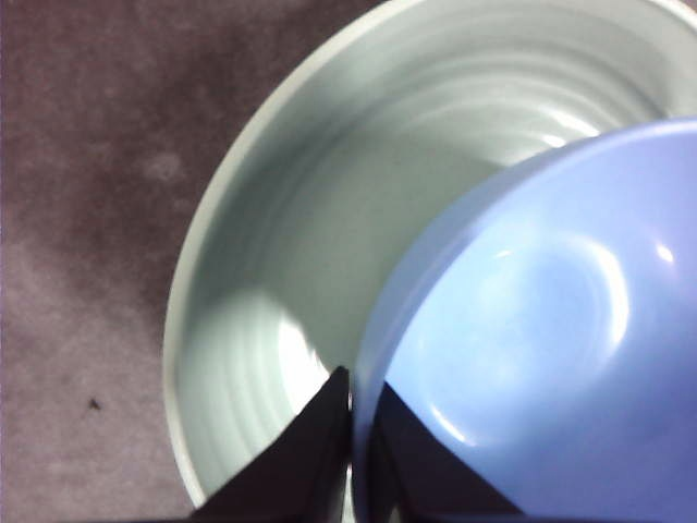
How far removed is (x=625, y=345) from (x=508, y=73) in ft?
0.330

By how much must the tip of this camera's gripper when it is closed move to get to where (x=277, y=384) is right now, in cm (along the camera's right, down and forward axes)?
(-2.4, 0.6, 2.1)

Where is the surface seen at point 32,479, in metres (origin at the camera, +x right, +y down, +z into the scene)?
(-0.092, 0.062, 0.141)

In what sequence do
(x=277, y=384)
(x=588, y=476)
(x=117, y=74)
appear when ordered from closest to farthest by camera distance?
1. (x=117, y=74)
2. (x=277, y=384)
3. (x=588, y=476)

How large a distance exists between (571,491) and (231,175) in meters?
0.145

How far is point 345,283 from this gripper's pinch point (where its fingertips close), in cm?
3.4

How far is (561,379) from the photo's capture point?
0.174 metres

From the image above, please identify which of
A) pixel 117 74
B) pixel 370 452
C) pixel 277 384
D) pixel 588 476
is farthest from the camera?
pixel 588 476

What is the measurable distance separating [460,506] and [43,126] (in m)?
0.124

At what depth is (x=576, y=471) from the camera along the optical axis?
0.166 meters

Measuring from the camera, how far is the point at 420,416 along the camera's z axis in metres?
0.156

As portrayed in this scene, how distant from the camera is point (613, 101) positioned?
0.495 ft

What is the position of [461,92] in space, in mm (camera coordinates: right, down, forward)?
(30, -48, 141)

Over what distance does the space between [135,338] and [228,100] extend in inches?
2.76

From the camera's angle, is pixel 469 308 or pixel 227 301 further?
pixel 469 308

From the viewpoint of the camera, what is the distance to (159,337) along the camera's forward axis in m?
0.141

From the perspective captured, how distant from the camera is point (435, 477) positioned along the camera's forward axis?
0.245 ft

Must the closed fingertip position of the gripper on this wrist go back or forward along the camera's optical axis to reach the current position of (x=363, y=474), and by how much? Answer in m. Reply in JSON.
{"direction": "back", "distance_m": 0.029}

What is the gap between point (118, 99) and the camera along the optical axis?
123 mm

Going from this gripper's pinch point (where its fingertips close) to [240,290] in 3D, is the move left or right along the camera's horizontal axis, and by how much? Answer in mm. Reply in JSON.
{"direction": "left", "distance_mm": 32}

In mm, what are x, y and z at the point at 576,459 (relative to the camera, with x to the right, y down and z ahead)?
(74, 67, 168)

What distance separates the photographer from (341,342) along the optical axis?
0.152 metres

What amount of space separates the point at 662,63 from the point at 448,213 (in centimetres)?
8.8

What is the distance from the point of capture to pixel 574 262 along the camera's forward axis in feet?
0.533

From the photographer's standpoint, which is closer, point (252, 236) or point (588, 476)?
point (252, 236)

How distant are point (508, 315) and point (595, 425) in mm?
51

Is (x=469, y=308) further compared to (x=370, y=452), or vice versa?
(x=469, y=308)
